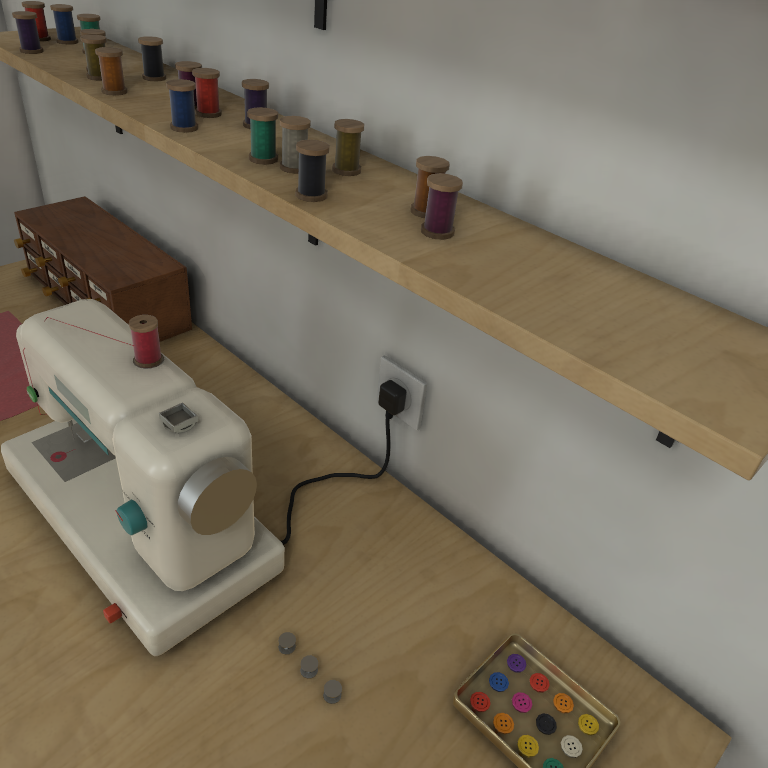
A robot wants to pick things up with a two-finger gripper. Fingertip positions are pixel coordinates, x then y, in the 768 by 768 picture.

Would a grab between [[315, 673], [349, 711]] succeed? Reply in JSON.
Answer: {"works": false, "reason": "blocked"}

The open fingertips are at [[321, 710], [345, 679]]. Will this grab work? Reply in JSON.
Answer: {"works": true}

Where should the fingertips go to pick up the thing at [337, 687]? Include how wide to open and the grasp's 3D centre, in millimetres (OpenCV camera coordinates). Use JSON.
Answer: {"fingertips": [[314, 692], [350, 695]], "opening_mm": 40, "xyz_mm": [-58, 346, 769]}

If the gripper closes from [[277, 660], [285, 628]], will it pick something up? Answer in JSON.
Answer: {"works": true}

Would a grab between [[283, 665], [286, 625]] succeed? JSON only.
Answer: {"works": true}

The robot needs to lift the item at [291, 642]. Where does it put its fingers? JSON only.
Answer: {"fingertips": [[269, 645], [304, 644]]}

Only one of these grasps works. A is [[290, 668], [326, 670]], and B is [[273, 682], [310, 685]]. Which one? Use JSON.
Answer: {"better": "A", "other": "slips"}

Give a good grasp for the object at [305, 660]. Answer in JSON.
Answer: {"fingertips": [[291, 668], [325, 668]]}

